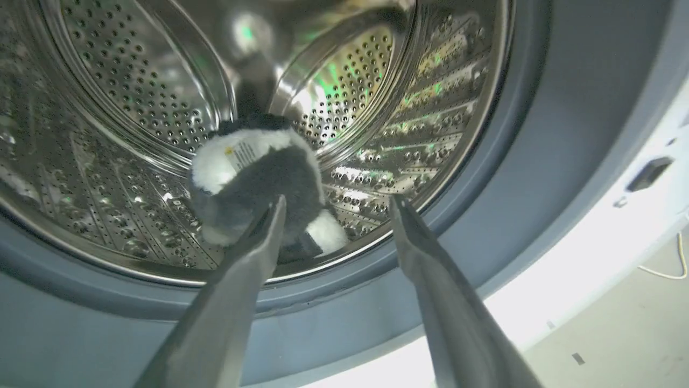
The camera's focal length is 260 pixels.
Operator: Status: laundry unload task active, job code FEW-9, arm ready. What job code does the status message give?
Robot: FEW-9
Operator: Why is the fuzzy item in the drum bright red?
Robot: It isn't red; the fuzzy item is grey, white and black.
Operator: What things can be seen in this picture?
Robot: A washing machine with a metal drum and a grey rubber seal, a fuzzy grey, white and black item with a tag, two gripper fingers, and part of a cable on the floor.
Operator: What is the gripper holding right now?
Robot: It isn't holding anything, as its fingers are open with nothing gripped between them.
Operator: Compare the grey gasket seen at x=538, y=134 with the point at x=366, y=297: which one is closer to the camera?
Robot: The grey gasket seen at x=538, y=134
